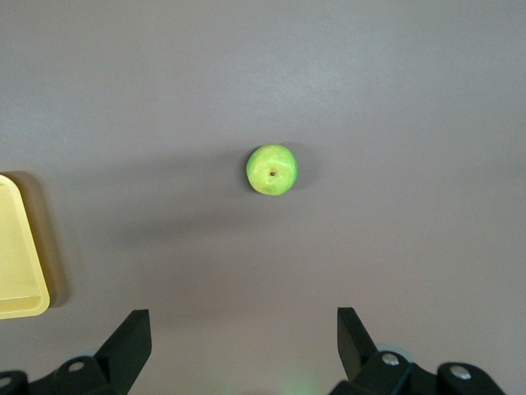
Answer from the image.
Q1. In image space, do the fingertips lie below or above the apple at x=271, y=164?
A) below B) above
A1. A)

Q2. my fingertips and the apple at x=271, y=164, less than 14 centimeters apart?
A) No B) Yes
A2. A)

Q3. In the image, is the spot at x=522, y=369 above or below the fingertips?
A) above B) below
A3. B)

